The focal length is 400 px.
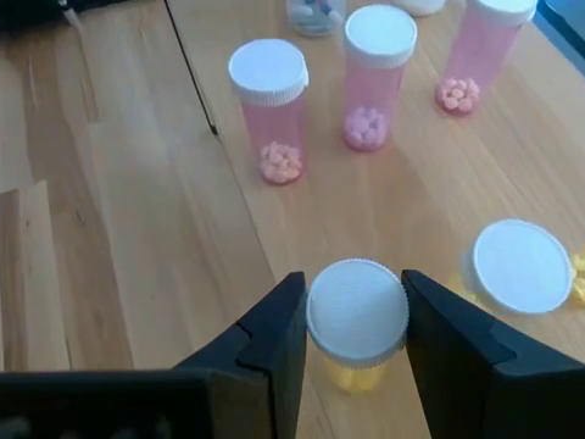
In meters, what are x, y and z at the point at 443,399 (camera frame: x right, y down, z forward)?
(0.029, 0.035, 0.074)

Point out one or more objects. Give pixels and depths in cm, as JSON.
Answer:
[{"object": "pale yellow bottle", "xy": [356, 320], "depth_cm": 9.3}]

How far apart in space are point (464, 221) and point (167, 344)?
0.770 ft

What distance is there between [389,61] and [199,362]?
0.395 ft

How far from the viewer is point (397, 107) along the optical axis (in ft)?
0.672

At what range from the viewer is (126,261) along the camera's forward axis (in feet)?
1.098

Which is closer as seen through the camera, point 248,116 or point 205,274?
point 248,116

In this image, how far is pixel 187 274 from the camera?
1.074 ft

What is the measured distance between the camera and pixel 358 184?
0.607 ft

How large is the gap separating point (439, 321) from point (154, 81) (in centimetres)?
42.0

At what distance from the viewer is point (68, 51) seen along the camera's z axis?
0.446 m

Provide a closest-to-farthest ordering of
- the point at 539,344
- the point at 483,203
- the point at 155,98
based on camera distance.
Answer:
1. the point at 539,344
2. the point at 483,203
3. the point at 155,98

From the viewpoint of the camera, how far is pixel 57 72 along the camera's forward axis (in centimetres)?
43.3

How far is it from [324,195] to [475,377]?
0.127 meters

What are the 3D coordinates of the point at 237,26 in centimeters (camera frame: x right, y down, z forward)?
(-3.2, -11.4, 23.6)

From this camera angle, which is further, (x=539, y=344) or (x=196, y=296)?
(x=196, y=296)

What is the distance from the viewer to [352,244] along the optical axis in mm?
172

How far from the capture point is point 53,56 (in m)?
0.443
